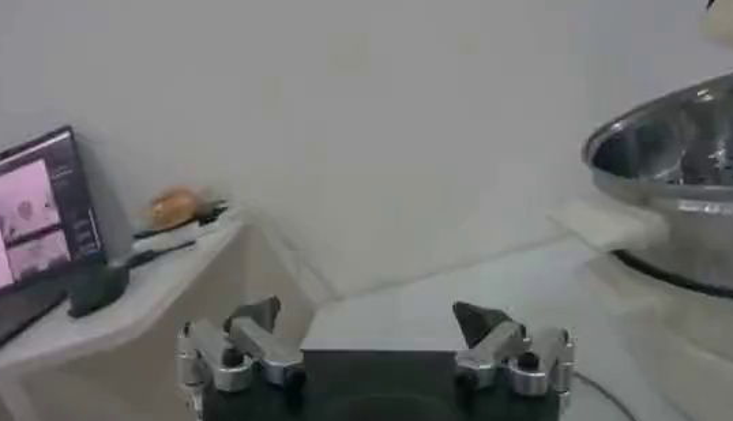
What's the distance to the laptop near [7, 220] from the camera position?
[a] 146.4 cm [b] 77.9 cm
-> b
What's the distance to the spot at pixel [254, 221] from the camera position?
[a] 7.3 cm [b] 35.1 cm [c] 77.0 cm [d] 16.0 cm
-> c
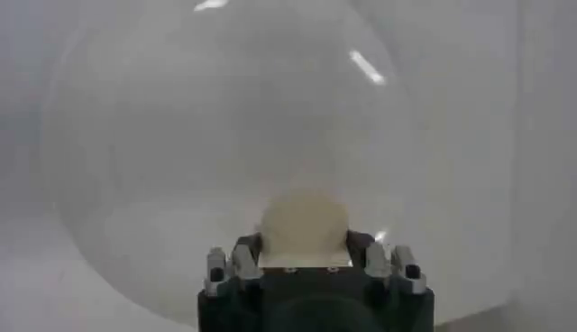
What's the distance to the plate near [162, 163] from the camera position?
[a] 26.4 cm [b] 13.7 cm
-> a
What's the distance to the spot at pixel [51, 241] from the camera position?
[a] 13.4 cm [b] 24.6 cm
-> b
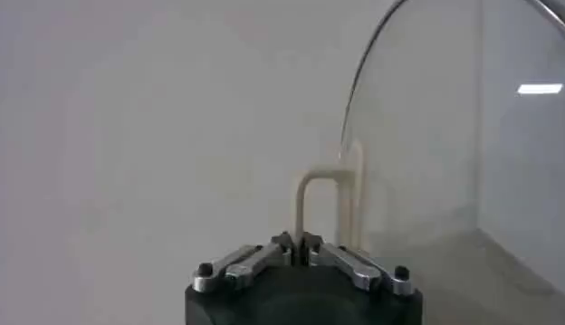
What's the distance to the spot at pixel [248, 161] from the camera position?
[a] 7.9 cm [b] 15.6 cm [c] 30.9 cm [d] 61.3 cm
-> d
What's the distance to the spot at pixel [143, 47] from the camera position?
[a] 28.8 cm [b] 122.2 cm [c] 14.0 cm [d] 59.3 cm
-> d
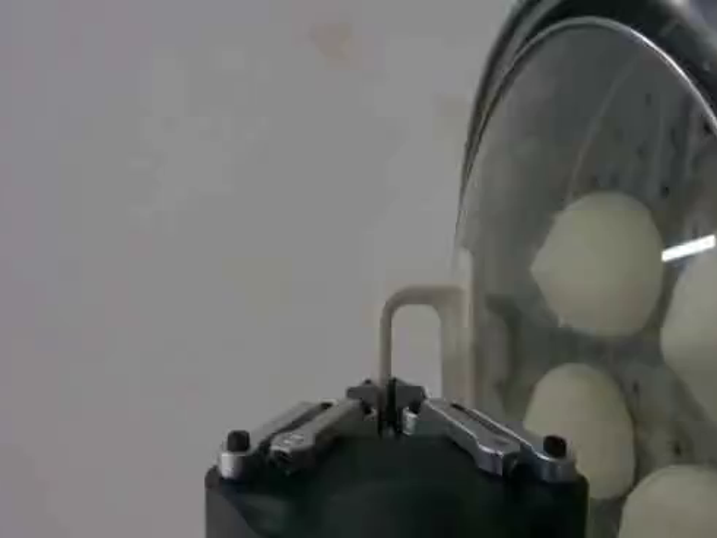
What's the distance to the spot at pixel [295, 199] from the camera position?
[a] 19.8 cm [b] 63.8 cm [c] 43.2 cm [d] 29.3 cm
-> b
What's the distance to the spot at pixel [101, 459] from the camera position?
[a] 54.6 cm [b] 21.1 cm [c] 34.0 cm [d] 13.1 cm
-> a
